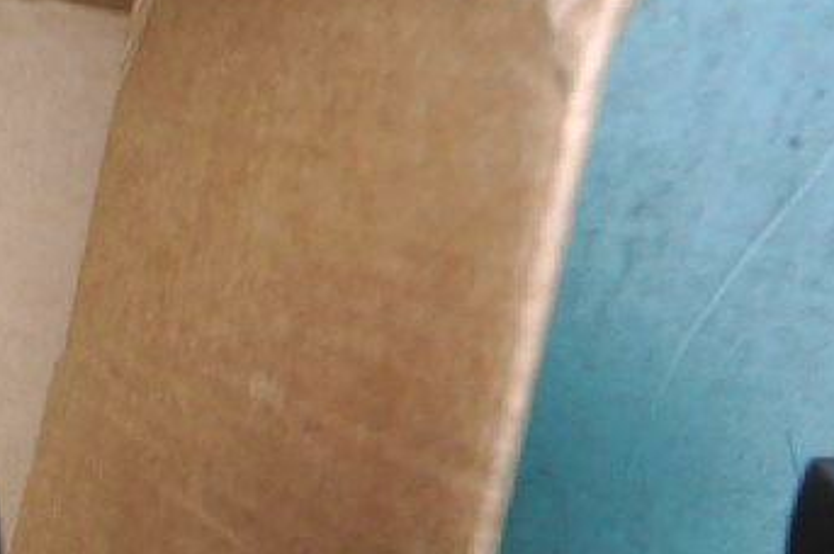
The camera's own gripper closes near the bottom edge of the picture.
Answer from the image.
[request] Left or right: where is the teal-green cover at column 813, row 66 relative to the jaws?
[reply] From what I can see, right.
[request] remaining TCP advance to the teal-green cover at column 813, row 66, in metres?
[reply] About 0.111 m along the axis.
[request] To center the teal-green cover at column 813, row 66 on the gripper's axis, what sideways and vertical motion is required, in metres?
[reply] The gripper should go 0.077 m right and 0.023 m up.
